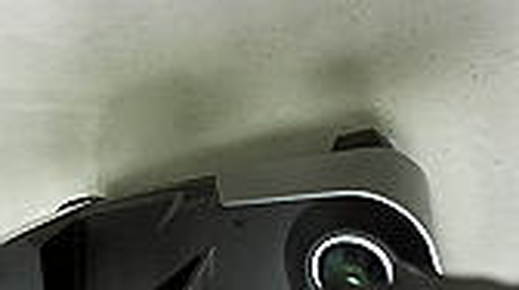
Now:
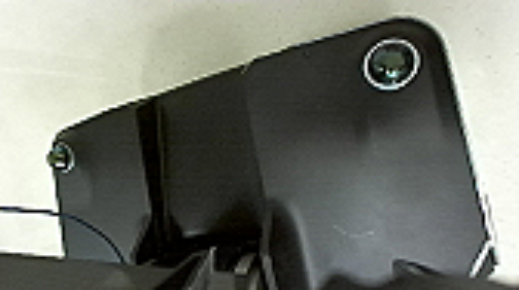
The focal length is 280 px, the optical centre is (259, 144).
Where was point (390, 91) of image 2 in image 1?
out of view
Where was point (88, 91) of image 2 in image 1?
[40, 163]
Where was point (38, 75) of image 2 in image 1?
out of view
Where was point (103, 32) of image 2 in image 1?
[56, 101]
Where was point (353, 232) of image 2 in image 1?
out of view
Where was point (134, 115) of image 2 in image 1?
[33, 254]
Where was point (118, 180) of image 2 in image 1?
out of view
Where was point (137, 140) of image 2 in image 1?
[35, 288]
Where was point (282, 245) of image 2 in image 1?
out of view
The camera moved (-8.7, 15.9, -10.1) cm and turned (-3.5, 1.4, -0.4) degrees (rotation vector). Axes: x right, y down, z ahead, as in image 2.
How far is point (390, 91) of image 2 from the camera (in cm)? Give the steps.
Same point in image 1: out of view, so can't triangulate
Depth ≈ 30.3 cm
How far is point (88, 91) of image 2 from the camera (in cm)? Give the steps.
Same point in image 1: (40, 163)
Lens distortion: small
Without the rotation = (40, 163) rotated by (3.5, -1.4, 0.4) degrees = (29, 144)
Shift in x = 29 − 88 = -59 px
Pixels from centre = 29 − 259 = -230 px
Depth = (focal length × move right − pixels from centre × move ahead) ÷ shift = (280 × (-8.7) − (-230) × (-10.1)) ÷ (-59) = (-2436 − 2323) ÷ (-59) = -4759 ÷ (-59) = 80.7 cm
